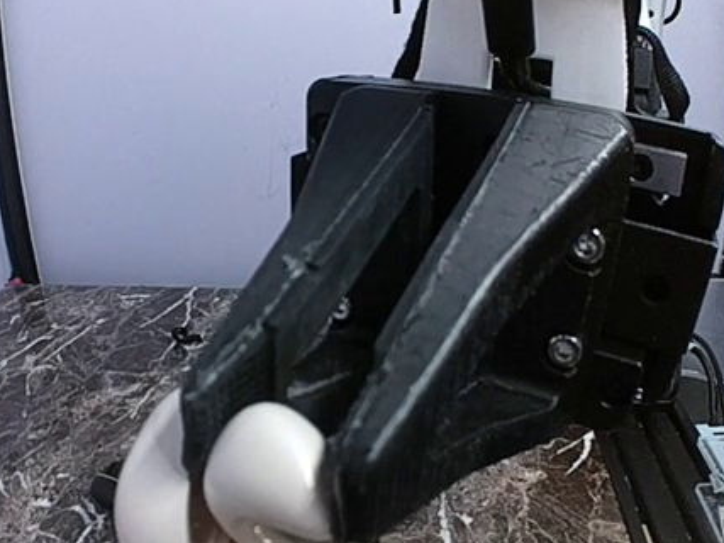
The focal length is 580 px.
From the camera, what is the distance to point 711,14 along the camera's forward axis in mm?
585

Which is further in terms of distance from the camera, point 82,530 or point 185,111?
point 185,111

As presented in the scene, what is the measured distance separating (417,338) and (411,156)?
0.136 ft

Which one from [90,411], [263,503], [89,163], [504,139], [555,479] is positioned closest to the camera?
[263,503]

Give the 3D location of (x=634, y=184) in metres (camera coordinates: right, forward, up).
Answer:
(0.058, 0.114, 0.019)

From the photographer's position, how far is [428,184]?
0.11 m

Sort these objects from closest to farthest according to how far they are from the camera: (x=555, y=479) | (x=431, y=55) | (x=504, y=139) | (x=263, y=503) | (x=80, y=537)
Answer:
(x=263, y=503), (x=504, y=139), (x=431, y=55), (x=80, y=537), (x=555, y=479)

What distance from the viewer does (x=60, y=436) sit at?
0.40 meters

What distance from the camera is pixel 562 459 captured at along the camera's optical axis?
378 millimetres

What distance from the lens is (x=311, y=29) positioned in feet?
2.12

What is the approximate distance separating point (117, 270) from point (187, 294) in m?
0.19

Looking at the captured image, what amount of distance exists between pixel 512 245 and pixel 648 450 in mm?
378

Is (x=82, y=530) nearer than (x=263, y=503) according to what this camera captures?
No

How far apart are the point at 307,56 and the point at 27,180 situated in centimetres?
45.5

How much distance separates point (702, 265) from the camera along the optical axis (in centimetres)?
10.8

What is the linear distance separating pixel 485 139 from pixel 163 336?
0.51 metres

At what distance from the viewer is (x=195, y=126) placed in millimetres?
703

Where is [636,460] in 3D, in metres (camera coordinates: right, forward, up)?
(0.197, 0.367, -0.130)

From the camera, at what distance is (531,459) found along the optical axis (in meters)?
0.38

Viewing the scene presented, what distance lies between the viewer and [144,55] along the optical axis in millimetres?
676

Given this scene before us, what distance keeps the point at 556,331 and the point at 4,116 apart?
845 mm

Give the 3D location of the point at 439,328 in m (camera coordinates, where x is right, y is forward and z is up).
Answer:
(0.009, 0.069, -0.007)
